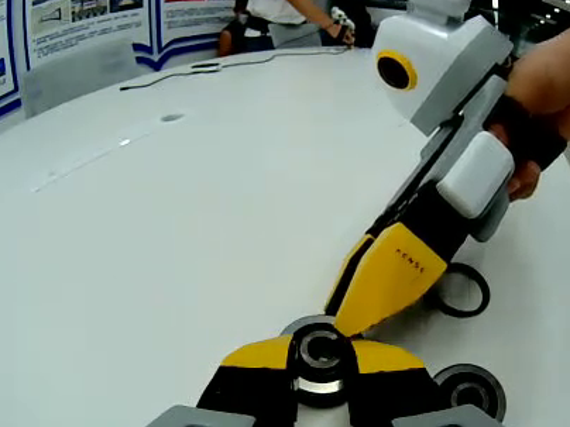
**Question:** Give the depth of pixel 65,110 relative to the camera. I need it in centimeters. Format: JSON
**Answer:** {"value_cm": 60.4}

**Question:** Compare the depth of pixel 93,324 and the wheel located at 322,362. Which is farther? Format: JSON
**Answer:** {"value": "pixel 93,324"}

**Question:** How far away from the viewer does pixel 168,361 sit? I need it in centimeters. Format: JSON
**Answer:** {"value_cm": 13.5}

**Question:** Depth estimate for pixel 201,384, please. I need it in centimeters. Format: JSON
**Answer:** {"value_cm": 12.6}

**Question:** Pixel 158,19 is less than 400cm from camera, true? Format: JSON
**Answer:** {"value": true}

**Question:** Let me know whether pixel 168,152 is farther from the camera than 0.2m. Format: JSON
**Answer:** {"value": true}

